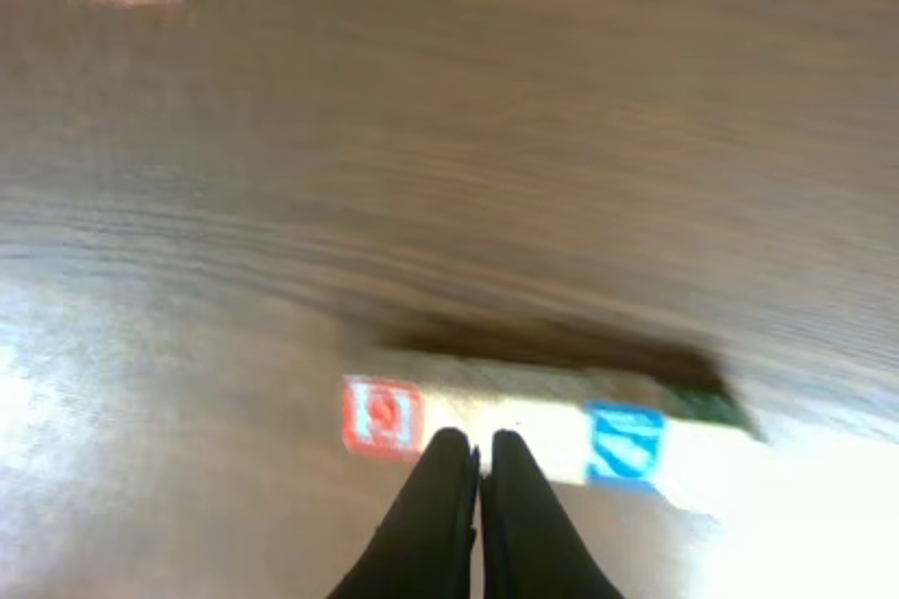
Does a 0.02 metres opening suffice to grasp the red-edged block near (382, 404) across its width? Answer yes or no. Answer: No
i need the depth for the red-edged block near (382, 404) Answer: 259 millimetres
